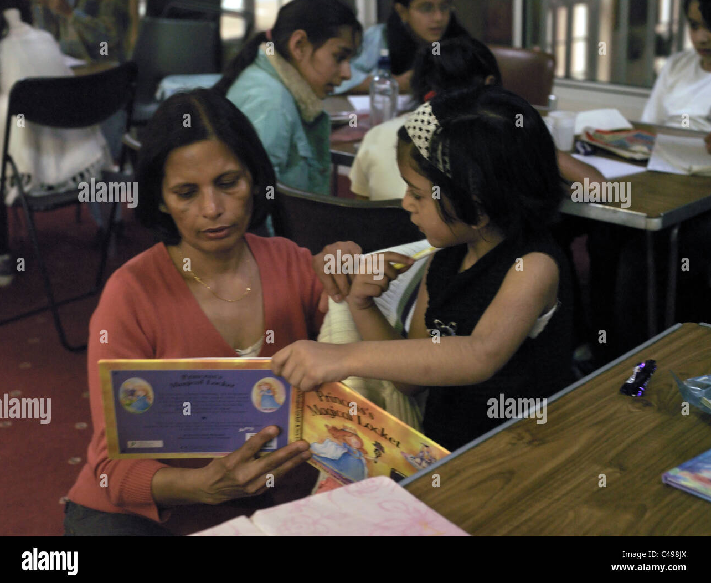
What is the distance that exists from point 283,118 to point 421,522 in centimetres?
163

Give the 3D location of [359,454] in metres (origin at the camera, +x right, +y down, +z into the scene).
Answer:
(0.00, 0.20, 0.97)

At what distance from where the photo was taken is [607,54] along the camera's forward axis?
14.1 feet

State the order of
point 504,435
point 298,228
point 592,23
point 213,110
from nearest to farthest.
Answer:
point 504,435, point 213,110, point 298,228, point 592,23

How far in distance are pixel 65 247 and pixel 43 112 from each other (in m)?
1.29

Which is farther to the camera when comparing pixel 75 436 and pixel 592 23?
pixel 592 23

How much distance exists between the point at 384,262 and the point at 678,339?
0.44 meters

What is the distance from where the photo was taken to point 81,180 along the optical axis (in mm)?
2959

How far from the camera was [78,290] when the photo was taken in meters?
3.37

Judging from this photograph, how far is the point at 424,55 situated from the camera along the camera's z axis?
7.13 ft

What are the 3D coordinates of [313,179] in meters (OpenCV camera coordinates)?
(-0.13, -0.35, 2.42)

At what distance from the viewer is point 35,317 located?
310 centimetres

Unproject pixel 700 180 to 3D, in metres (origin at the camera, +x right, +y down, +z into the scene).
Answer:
(0.89, -0.29, 2.02)

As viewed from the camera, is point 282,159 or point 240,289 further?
point 282,159

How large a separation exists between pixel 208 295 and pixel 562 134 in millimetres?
1359

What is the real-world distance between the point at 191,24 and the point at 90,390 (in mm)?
3879

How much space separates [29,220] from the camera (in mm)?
2829

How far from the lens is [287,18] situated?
2.25 m

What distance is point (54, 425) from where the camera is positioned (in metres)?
2.36

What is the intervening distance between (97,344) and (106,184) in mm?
2152

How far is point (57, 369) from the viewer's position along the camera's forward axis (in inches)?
106

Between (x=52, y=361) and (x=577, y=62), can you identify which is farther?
(x=577, y=62)

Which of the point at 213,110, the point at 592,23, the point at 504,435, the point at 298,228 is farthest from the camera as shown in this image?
the point at 592,23
